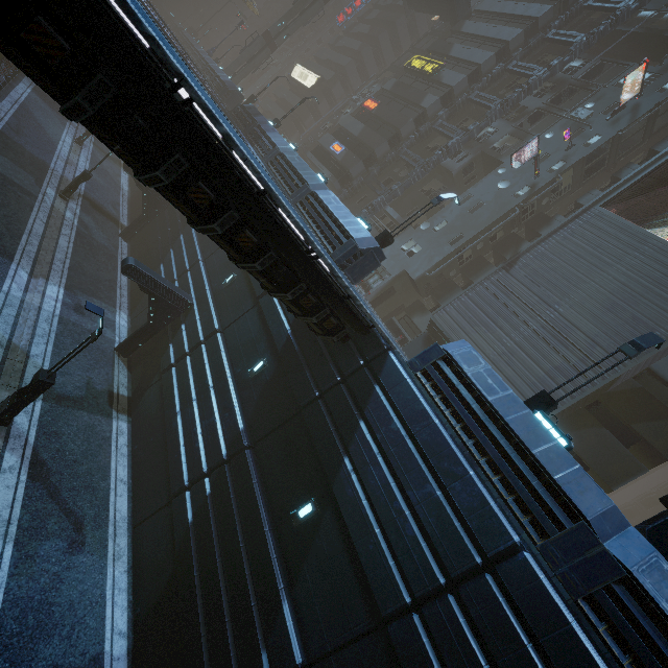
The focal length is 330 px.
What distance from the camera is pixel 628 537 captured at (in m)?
7.22

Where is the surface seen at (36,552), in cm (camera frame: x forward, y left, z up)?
(997, 889, -653)

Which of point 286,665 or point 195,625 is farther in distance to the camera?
point 195,625

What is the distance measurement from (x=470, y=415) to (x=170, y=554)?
35.8 ft

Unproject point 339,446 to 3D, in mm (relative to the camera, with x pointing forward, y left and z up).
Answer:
(10086, -173, -3388)

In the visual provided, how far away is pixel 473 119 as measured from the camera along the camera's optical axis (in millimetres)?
32500

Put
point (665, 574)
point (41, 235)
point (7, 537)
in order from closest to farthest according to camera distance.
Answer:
point (665, 574) < point (7, 537) < point (41, 235)

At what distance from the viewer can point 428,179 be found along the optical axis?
33.7 m

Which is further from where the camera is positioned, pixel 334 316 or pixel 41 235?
pixel 41 235

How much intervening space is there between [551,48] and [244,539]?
46075 millimetres

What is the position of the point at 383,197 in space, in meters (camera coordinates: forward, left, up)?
(30.19, -4.48, 12.31)

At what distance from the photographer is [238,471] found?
37.3 ft

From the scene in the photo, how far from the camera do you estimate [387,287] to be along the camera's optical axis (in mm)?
28953

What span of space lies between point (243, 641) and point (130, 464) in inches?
346

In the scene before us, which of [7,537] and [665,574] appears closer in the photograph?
[665,574]

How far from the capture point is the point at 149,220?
82.2 ft

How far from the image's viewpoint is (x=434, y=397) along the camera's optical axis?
983 centimetres

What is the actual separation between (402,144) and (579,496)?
108 ft

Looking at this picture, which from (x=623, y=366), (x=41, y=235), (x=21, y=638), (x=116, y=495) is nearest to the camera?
(x=21, y=638)

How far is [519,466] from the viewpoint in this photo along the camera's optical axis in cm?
813

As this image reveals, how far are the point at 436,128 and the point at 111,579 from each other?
3808cm

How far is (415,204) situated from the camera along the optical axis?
108 feet

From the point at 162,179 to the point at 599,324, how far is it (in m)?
21.5
